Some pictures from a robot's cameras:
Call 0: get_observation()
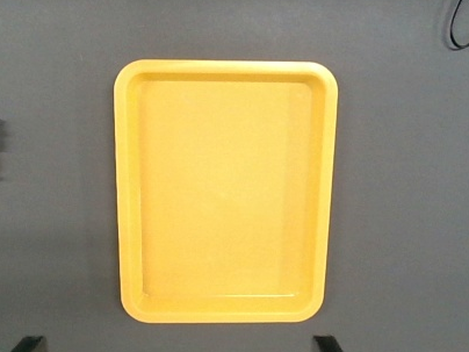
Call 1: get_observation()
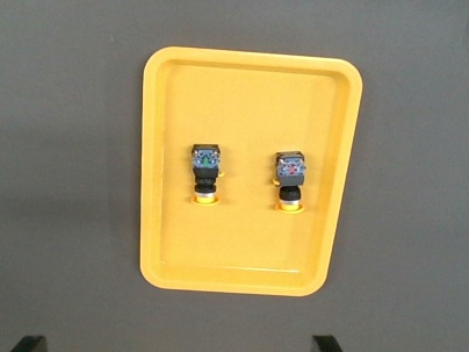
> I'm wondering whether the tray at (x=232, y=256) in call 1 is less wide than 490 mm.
yes
